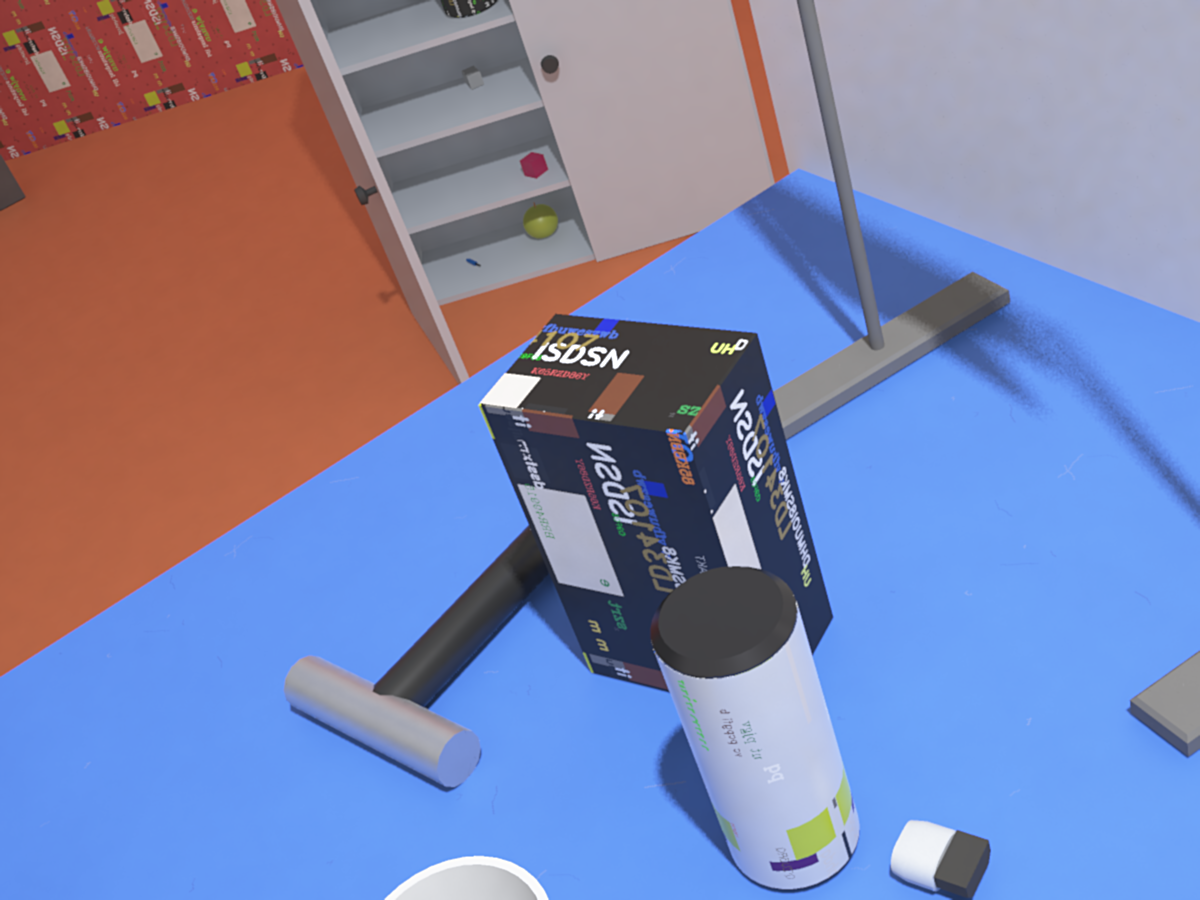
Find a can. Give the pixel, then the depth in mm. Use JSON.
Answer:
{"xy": [758, 724], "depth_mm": 525}

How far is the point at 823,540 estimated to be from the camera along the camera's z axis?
0.735 metres

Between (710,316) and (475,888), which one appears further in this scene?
(710,316)

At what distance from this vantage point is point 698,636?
0.521 meters

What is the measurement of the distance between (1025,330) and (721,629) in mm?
374

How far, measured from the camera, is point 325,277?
270.4cm

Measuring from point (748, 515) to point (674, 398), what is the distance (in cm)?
6.5

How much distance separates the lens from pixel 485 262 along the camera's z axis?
100.74 inches

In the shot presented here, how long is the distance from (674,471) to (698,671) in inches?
3.66

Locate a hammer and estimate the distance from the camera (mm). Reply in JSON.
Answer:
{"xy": [422, 675], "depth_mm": 711}

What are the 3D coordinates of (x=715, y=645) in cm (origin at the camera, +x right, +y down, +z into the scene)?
(4.0, 6.7, 51.5)

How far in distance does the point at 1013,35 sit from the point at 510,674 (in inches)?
16.37

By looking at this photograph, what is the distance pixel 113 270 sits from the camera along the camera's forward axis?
9.775 ft

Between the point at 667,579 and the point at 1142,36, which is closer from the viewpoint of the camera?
the point at 667,579

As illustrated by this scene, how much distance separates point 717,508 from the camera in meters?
0.585

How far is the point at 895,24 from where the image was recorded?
0.849m

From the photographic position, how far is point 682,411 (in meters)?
0.568

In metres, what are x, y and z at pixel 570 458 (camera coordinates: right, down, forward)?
(-0.012, 0.003, 0.604)

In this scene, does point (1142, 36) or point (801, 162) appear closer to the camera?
point (1142, 36)
